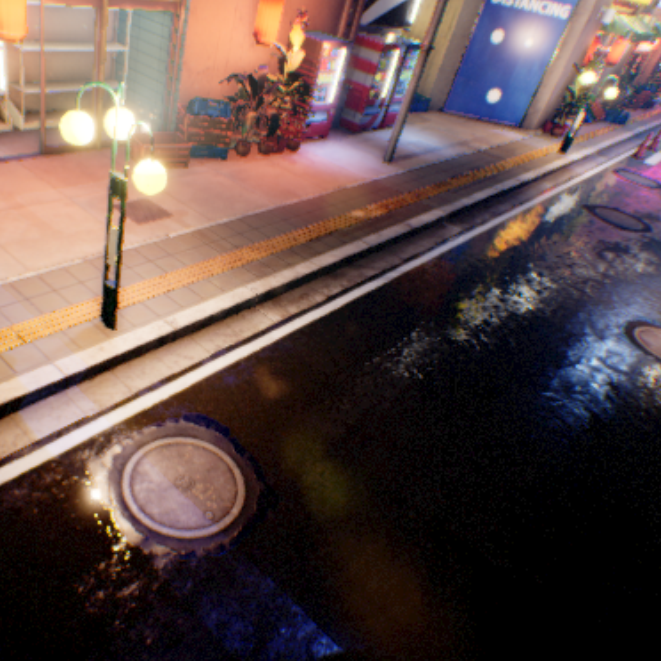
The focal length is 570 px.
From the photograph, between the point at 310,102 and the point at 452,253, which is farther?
the point at 310,102

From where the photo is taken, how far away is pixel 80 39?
9974 mm

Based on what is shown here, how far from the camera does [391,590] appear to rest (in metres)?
4.56

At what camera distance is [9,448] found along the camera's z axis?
4.41 m

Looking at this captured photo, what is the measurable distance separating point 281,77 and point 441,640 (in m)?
9.98

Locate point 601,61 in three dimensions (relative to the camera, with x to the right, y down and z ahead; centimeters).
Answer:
(1017, -1035, 2391)

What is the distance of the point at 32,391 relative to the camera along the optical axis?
4751 millimetres

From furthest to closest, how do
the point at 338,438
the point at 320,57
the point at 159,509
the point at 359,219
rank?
the point at 320,57
the point at 359,219
the point at 338,438
the point at 159,509

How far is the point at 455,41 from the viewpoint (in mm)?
17767

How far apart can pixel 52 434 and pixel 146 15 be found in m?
8.64

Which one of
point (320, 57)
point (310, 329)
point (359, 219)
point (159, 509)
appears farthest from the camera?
point (320, 57)

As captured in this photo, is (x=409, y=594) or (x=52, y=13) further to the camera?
(x=52, y=13)

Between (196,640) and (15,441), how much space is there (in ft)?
7.34

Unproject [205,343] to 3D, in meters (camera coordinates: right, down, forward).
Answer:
(-1.44, 0.16, 6.32)

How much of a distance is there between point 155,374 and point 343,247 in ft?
13.6

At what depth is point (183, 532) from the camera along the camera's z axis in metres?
4.35

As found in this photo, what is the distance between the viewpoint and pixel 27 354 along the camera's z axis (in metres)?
5.07

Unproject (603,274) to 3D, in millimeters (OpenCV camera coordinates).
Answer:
(4887, -1020, 11412)

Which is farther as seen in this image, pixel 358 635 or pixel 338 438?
pixel 338 438

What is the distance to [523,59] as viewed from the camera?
59.8 feet

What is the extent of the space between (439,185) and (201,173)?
17.6 feet

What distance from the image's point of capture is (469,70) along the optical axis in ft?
59.4

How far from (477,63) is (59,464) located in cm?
1762
